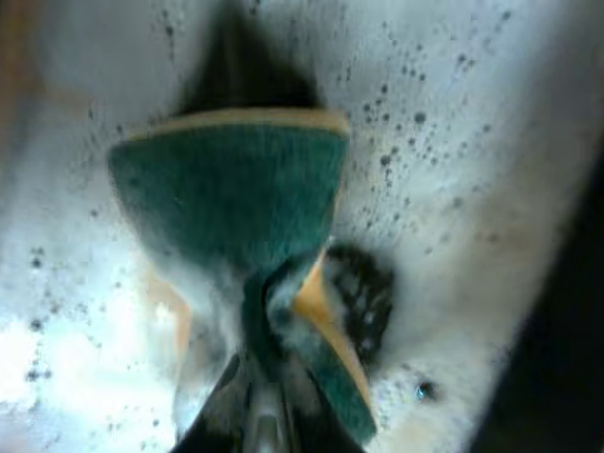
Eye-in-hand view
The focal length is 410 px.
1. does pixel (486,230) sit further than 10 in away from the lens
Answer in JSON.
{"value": false}
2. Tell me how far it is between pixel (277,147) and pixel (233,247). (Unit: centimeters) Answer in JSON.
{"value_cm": 2.7}
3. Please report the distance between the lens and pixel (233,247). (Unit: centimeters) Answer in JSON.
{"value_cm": 10.0}
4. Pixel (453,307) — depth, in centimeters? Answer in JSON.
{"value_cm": 12.7}
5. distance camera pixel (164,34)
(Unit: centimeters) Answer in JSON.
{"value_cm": 11.0}
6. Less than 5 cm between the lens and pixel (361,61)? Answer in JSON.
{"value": false}
